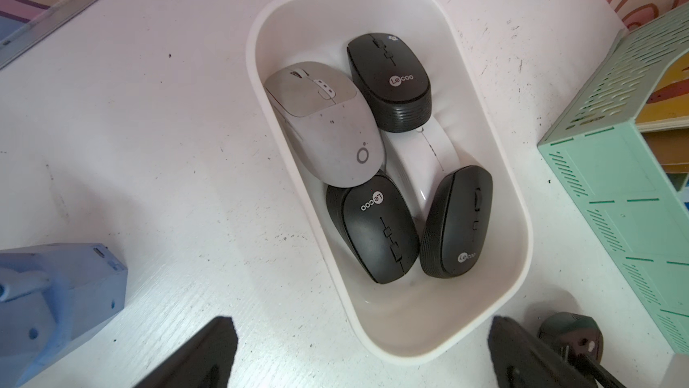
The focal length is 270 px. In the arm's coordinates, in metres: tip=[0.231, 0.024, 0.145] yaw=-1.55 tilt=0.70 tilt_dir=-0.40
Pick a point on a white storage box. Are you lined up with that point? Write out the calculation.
White storage box: pixel (371, 5)
Spot straight below the gripper: (306, 272)
Error right in the image ≈ 0.040 m
Error up in the image ≈ 0.203 m
Image right, in the arm's axes = (cos(yaw), sin(yaw)) = (cos(-1.55), sin(-1.55)) = (0.021, -1.000)
Image up, in the arm's axes = (-sin(yaw), cos(yaw)) = (1.000, 0.021)
Move = error right × image right + error up × image up = 0.040 × (0.021, -1.000) + 0.203 × (1.000, 0.021) = (0.204, -0.036) m
New position = tip + move = (0.231, 0.024) + (0.204, -0.036) = (0.435, -0.012) m
Length of the move = √(0.204² + (-0.036)²) = 0.207 m
Lined up (within 0.02 m)? 0.207 ≥ 0.02, so no
